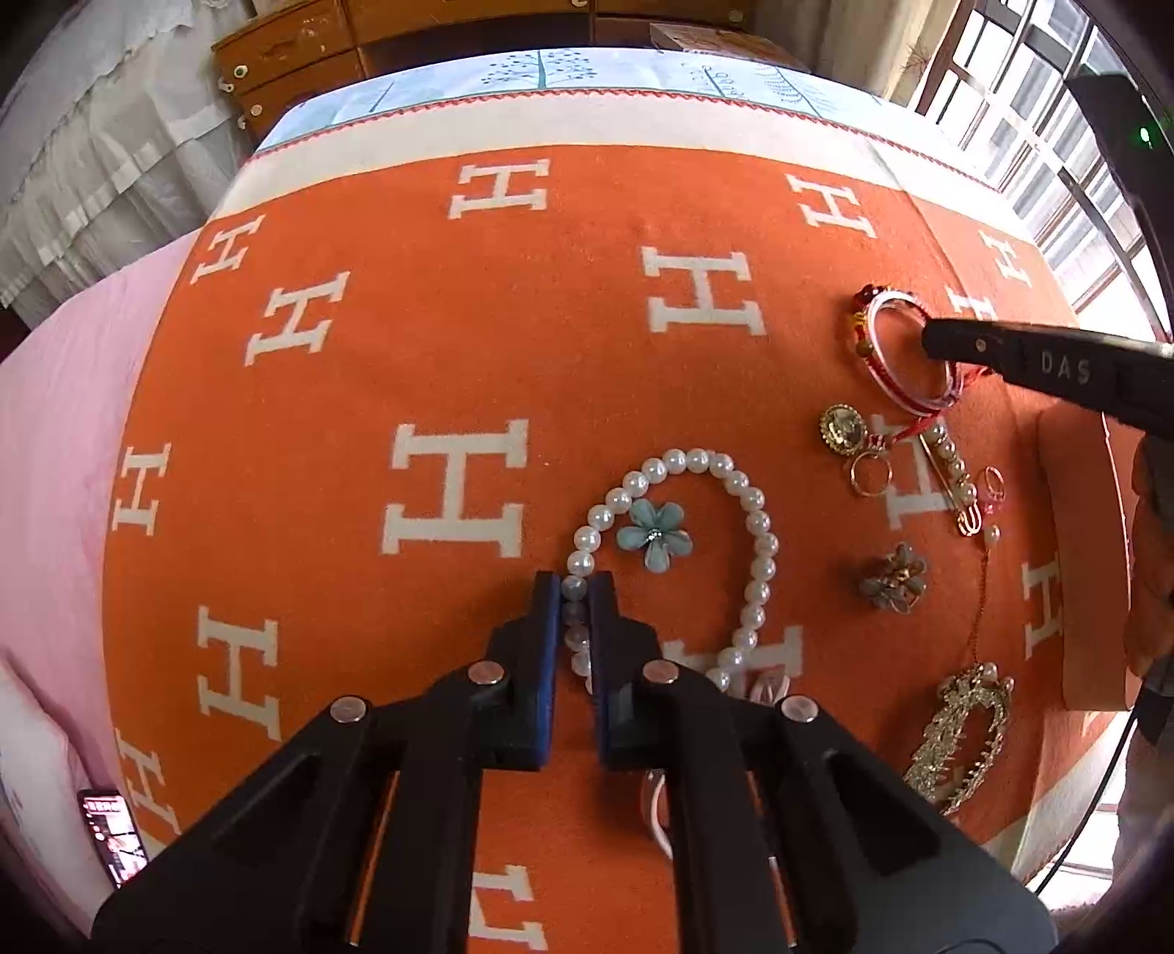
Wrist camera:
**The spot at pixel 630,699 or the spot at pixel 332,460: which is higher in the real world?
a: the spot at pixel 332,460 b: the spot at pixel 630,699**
b: the spot at pixel 630,699

